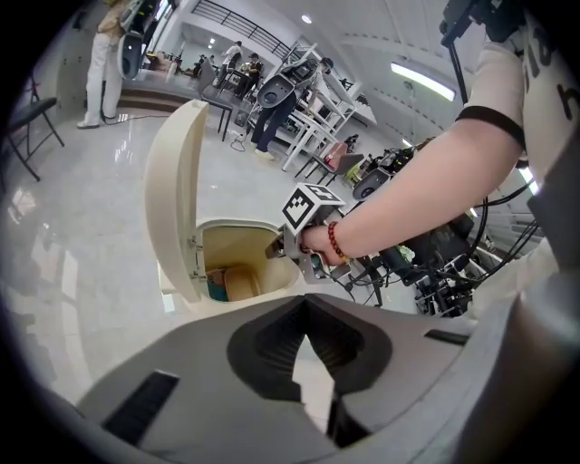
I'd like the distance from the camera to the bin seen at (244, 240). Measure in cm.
39.2cm
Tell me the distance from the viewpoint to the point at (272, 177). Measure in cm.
142.6cm
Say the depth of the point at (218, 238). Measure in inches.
12.9in
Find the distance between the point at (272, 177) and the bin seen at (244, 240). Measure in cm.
119.7cm
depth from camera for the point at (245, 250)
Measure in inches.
17.4in
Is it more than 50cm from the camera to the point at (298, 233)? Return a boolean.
False
